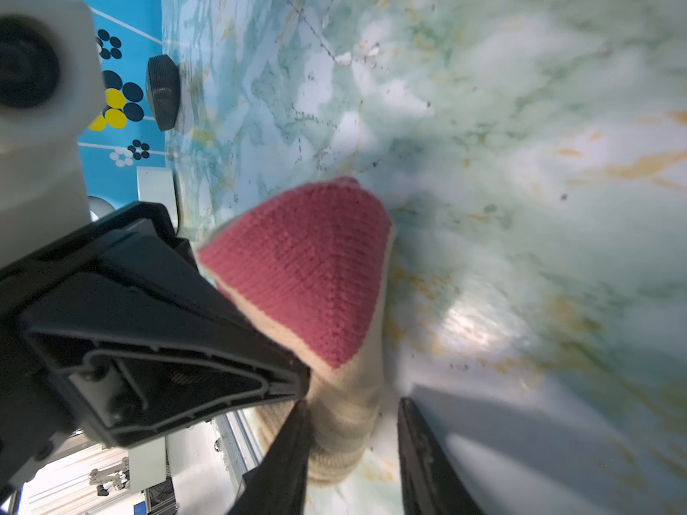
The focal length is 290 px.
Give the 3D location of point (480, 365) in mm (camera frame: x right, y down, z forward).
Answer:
(36, 27, 76)

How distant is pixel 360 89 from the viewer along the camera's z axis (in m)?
0.10

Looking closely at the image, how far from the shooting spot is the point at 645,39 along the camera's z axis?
4.7 centimetres

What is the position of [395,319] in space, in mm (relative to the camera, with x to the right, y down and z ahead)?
(18, 20, 99)

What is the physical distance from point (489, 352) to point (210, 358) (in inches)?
3.29

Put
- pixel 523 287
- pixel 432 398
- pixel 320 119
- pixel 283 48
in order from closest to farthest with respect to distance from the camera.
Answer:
pixel 523 287, pixel 432 398, pixel 320 119, pixel 283 48

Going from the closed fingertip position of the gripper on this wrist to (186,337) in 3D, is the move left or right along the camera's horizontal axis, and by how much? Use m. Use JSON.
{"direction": "left", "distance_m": 0.050}

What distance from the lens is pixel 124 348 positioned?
8.9 centimetres

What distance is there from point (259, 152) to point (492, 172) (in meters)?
0.15

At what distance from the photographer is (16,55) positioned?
6.6 cm

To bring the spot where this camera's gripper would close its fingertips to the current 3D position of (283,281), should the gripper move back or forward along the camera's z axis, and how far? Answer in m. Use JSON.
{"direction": "back", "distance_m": 0.025}

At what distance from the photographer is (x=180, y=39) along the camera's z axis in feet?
1.09

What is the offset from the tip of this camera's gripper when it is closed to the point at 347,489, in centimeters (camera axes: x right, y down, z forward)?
(0.0, 4.9, 3.5)

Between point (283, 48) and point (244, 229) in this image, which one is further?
point (283, 48)

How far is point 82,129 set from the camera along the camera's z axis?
82 millimetres

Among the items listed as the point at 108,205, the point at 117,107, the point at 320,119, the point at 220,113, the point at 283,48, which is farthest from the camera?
the point at 108,205

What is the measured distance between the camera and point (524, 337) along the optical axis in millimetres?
66

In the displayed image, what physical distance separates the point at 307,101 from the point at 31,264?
0.378 feet

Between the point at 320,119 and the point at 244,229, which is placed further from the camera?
the point at 320,119

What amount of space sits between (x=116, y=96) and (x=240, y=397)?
600 mm

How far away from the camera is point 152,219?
0.14m

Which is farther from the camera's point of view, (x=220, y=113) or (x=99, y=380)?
(x=220, y=113)

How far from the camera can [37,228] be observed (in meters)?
0.10

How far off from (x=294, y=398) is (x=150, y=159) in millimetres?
602

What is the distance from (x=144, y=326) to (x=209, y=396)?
3.6cm

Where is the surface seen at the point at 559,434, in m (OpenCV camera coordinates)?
(0.047, 0.036, 0.062)

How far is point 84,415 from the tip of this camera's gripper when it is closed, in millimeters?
92
